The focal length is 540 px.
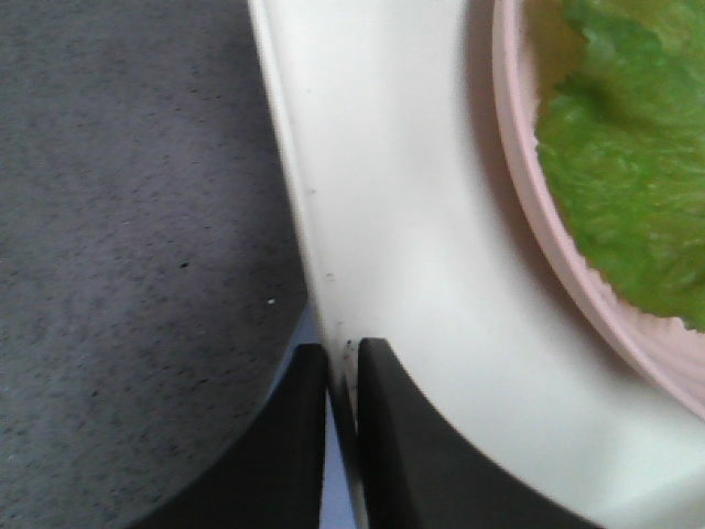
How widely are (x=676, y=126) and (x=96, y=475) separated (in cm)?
28.0

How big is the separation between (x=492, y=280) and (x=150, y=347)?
20.4 centimetres

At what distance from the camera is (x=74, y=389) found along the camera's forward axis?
0.276 meters

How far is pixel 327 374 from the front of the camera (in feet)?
0.331

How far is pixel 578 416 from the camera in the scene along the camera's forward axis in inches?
6.07

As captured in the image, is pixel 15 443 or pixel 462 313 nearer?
pixel 462 313

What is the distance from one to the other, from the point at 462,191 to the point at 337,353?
56mm

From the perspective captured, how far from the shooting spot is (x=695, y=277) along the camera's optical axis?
146 mm

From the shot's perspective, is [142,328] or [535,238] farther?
[142,328]

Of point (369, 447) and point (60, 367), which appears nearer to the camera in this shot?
point (369, 447)

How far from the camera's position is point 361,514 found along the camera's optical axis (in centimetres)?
10.3

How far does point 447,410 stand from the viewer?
0.437ft

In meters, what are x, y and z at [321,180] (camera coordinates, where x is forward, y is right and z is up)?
(0.140, -0.005, 0.015)

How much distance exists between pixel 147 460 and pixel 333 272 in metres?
0.191

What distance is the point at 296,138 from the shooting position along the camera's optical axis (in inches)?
5.52

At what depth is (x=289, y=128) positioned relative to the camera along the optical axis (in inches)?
5.57

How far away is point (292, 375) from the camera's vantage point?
0.097 meters

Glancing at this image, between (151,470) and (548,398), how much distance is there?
0.204 meters

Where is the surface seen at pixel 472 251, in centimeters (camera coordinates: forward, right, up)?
(14.7, 3.6, -0.3)

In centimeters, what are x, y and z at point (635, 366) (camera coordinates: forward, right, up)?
(14.5, 7.9, -3.4)

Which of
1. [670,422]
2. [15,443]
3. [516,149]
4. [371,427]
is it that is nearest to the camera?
[371,427]

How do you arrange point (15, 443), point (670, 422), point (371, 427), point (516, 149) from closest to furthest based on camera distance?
point (371, 427)
point (516, 149)
point (670, 422)
point (15, 443)

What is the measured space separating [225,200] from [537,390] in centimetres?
23.3
